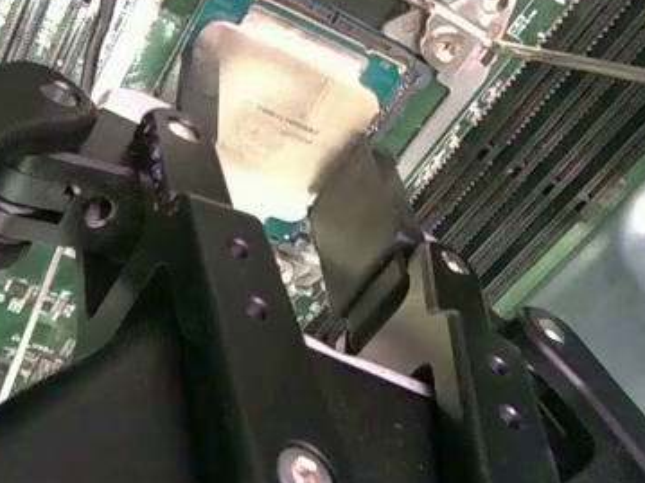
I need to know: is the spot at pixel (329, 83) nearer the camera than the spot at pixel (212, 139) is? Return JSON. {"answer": false}
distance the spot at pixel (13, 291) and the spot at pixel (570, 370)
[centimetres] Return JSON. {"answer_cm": 14.5}
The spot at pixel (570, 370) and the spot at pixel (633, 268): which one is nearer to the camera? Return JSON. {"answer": "spot at pixel (570, 370)"}
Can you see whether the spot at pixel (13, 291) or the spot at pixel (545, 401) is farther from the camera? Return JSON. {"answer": "spot at pixel (13, 291)"}
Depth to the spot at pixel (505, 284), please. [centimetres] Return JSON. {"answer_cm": 20.3}
